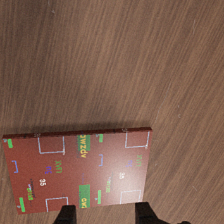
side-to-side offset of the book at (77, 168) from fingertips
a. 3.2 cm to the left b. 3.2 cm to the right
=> a
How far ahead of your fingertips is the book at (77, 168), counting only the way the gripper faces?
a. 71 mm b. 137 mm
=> b
